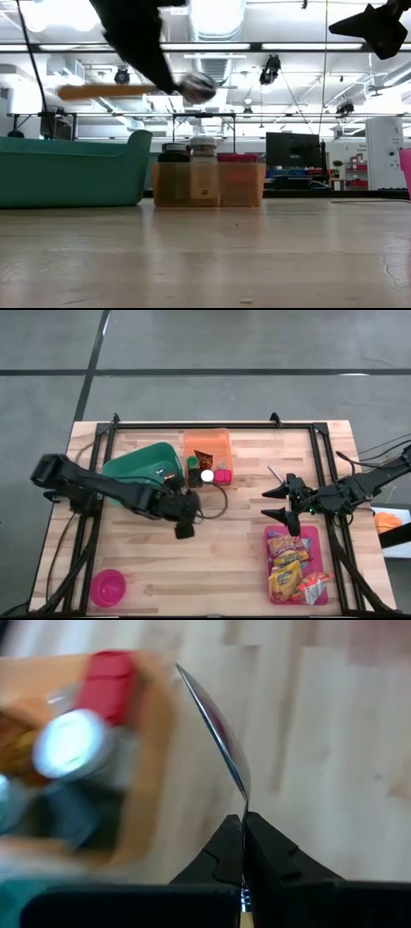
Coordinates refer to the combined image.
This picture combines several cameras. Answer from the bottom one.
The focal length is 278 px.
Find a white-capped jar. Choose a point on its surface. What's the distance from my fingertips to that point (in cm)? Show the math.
Where the fingertips would meet: pixel (238, 824), depth ≈ 11.0 cm
White-capped jar: pixel (69, 744), depth ≈ 18.1 cm
Ahead = object depth - fingertip depth = 18.1 - 11.0 = 7.1 cm
Right of the fingertips ≈ -10.4 cm
Down from the fingertips ≈ -4.0 cm
Total distance = √(ahead² + right² + down²) = √(7.1² + (-10.4)² + (-4.0)²) = 13.2 cm
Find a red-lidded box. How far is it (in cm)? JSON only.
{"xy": [111, 676], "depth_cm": 21.9}
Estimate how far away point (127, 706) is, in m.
0.222
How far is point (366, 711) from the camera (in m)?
0.249
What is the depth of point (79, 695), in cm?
22.2
